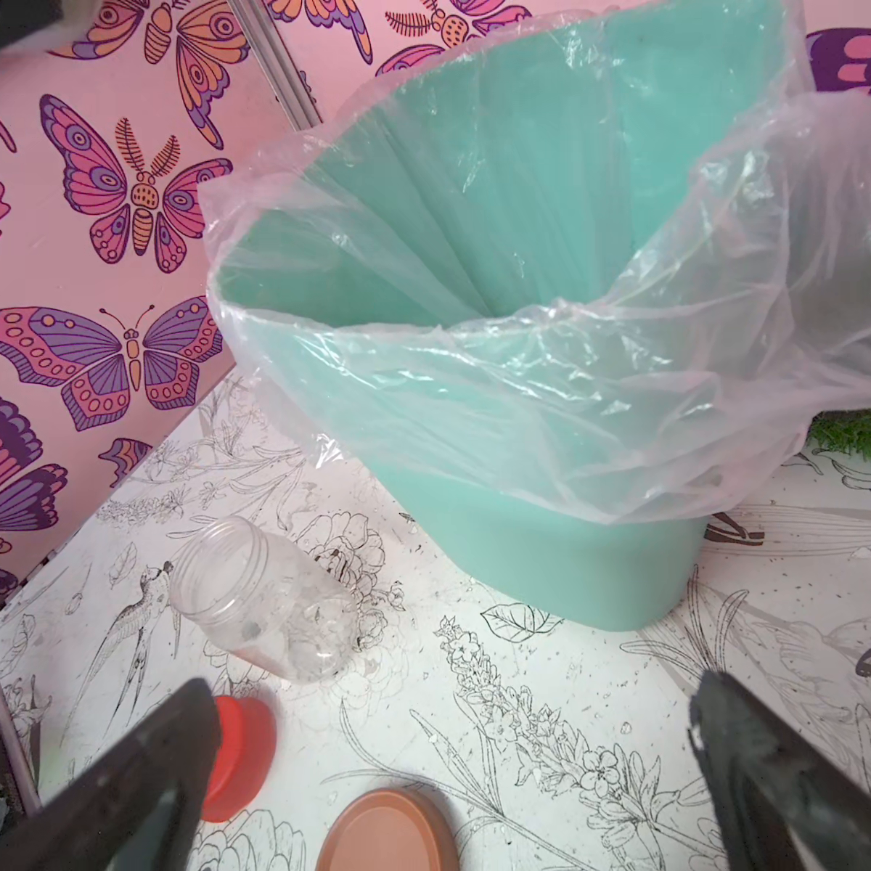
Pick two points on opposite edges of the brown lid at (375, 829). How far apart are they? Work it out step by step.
Physical size ≈ 7.3 cm
Edges: (330, 829), (450, 829)
Apparent size = 450 − 330 = 120 px
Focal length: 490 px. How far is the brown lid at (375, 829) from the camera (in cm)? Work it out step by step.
Distance from the camera = focal length × physical size / apparent size = 490 × 7.3 / 120 = 29.8 cm
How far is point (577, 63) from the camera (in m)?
0.253
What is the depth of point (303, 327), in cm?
15.8
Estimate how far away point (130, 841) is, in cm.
7.7
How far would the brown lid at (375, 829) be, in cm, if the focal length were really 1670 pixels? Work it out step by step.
Distance from the camera = focal length × physical size / apparent size = 1670 × 7.3 / 120 = 101.6 cm
